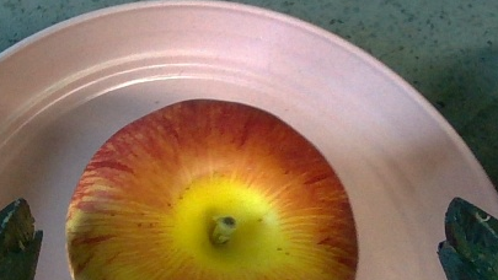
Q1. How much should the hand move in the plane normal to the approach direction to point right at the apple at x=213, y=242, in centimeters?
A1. left 0.3cm; down 0.6cm

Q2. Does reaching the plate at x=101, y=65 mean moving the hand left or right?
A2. left

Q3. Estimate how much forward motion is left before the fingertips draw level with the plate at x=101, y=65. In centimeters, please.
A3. about 8.4cm

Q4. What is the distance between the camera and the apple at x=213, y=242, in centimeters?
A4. about 10.1cm

